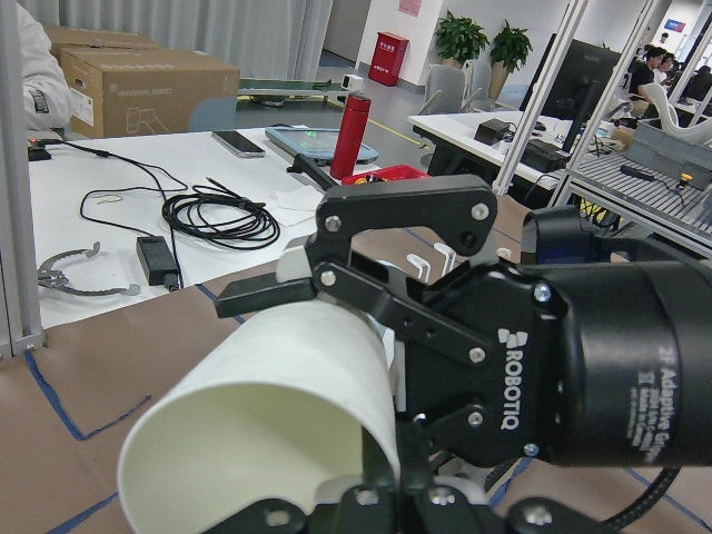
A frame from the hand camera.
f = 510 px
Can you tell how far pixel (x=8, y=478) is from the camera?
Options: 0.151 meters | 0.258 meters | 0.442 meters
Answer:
0.442 meters
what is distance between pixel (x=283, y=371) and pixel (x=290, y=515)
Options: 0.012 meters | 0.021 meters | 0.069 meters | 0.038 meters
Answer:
0.038 meters
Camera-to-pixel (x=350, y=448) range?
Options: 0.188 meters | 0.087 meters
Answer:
0.188 meters
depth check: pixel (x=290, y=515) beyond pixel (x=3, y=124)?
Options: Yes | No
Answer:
No
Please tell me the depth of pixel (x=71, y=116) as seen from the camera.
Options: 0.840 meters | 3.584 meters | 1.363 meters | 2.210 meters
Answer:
1.363 meters
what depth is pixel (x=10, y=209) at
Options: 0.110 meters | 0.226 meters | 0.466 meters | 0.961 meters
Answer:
0.466 meters
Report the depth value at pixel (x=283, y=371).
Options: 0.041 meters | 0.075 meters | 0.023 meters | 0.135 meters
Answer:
0.135 meters
